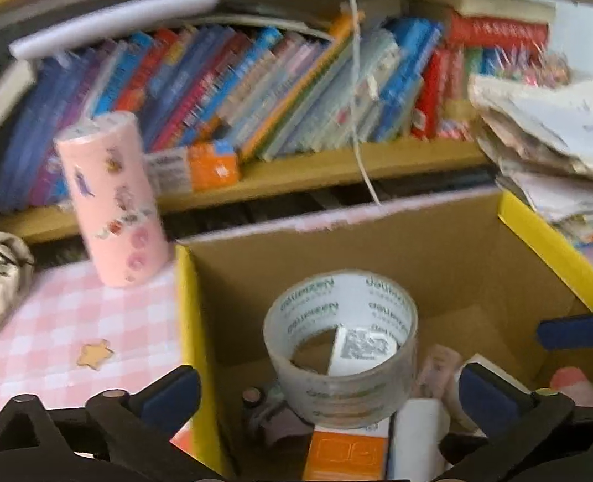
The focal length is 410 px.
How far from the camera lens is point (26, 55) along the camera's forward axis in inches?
12.87

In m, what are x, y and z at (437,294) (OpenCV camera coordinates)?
(0.119, 0.045, 0.333)

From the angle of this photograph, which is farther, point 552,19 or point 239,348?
point 552,19

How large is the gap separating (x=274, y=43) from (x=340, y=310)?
0.370 metres

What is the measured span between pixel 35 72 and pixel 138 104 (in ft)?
0.473

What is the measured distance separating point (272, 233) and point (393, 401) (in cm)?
12.6

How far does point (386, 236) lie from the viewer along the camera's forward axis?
285mm

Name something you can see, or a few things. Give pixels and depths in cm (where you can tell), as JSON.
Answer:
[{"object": "cardboard box", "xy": [546, 241], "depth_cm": 25.0}, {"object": "tape roll", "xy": [341, 346]}]

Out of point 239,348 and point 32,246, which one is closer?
point 239,348

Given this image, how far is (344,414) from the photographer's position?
20.3 centimetres

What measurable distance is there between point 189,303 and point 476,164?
504mm

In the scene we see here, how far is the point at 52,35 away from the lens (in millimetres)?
321

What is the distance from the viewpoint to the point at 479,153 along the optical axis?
1.872 ft

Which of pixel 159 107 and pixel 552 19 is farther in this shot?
pixel 552 19

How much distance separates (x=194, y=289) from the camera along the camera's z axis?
0.805ft

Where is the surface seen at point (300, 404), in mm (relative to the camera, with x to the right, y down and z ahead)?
(1, 88, 211)

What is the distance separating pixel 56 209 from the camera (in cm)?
49.0

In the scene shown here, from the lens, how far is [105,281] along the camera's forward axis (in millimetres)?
414
